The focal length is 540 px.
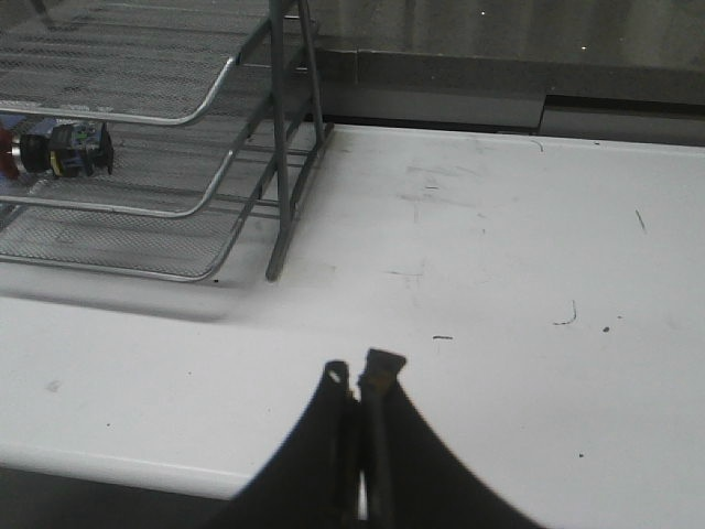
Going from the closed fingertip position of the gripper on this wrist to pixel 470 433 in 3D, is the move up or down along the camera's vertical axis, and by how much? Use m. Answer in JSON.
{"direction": "down", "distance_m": 0.088}

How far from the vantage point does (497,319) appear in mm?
439

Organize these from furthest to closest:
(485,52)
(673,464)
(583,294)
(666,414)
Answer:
(485,52), (583,294), (666,414), (673,464)

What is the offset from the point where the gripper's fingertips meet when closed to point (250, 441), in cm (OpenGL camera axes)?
(-6.7, -9.2, -24.0)

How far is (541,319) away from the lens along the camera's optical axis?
0.438 metres

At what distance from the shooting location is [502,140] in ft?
2.176

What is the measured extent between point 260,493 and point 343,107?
649mm

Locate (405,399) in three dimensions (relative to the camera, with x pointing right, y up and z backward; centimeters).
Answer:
(1.0, -2.5, -9.2)

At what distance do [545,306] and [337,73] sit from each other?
0.367 meters

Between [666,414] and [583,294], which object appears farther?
[583,294]

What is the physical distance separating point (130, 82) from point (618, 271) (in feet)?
1.425

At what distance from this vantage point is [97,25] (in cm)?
51.2

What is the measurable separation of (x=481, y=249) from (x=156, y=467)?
32.4 centimetres

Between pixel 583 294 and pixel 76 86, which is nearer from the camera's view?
pixel 76 86

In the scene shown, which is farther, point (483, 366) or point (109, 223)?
point (109, 223)

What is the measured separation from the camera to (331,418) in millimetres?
87

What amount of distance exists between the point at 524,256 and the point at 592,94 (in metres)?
0.243

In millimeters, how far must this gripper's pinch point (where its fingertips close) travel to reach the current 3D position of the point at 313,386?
282

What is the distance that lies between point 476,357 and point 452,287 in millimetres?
77

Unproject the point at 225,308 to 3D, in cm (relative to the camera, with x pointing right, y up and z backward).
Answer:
(-10.2, -4.6, -44.8)

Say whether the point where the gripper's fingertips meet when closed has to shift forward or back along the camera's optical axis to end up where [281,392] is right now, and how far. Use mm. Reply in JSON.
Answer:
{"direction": "forward", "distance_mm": 268}

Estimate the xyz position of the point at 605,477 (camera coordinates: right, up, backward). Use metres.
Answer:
(0.158, -0.139, -0.337)

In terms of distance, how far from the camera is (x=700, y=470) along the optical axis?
1.117 ft

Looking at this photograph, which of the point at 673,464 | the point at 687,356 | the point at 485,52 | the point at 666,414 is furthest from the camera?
the point at 485,52

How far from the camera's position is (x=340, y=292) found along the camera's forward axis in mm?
463

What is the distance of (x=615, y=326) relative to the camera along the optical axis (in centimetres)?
43.3

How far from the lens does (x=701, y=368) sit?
0.401m
